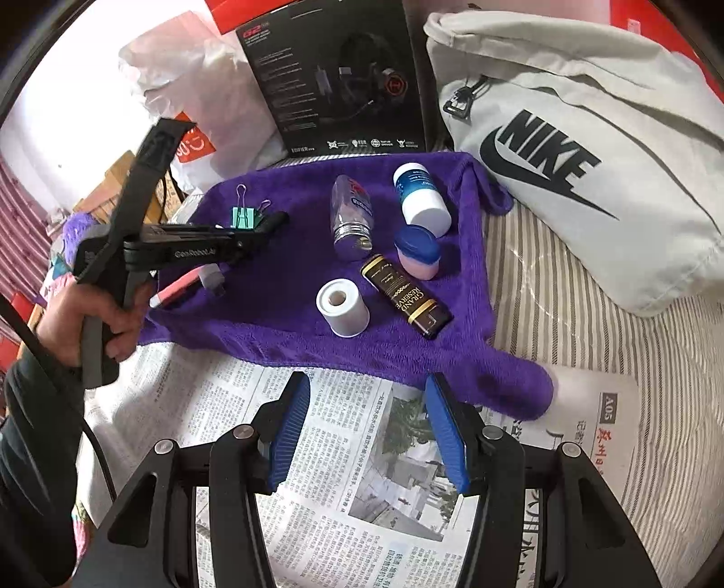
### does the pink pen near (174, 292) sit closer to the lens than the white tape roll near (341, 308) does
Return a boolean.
false

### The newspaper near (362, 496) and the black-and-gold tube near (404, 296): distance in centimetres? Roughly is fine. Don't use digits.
thirteen centimetres

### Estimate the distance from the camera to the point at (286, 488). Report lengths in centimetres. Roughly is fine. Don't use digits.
fifteen centimetres

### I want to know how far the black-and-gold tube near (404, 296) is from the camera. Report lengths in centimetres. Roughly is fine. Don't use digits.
nineteen centimetres

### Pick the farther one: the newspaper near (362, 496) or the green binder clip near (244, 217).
the green binder clip

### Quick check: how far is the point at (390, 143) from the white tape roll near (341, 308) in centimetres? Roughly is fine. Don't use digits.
twenty-five centimetres

